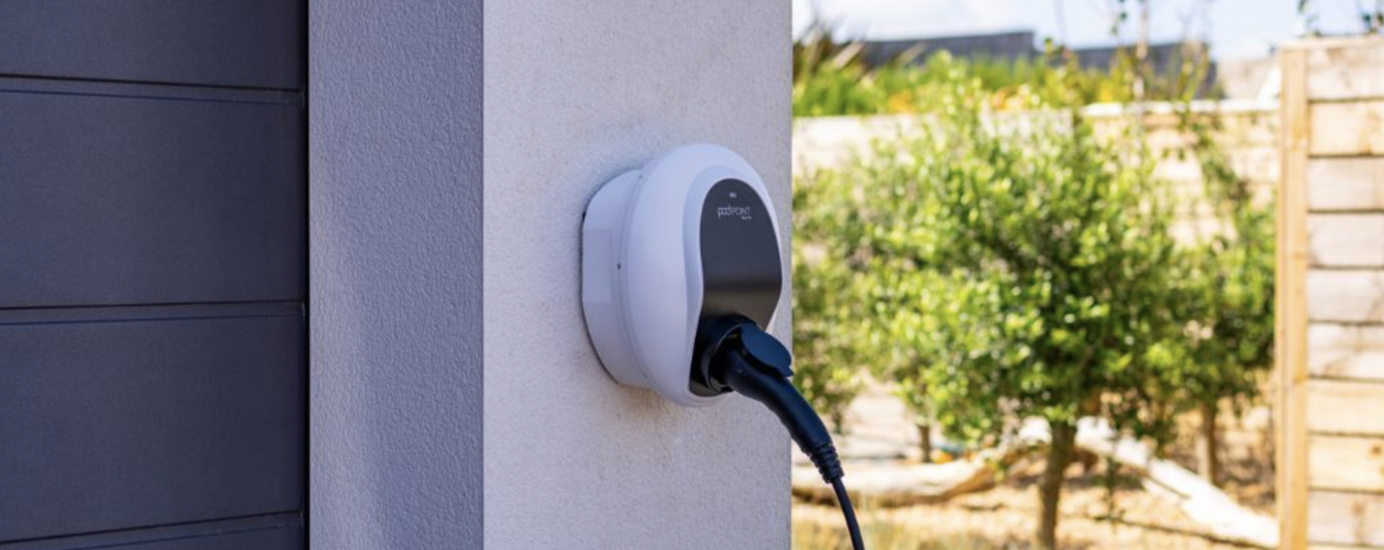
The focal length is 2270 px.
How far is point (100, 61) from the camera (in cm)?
288.9
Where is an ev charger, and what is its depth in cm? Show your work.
Location: (676, 264)
Edges: (628, 382), (723, 147)
Span in pixels = √((723 - 628)² + (382 - 147)²) = 253 px
Physical span ≈ 32.0 cm
Depth = focal length × physical span / span in pixels = 2270 × 32.0 / 253 = 287.1 cm
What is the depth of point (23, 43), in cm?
287.0
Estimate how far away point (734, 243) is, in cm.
288.7
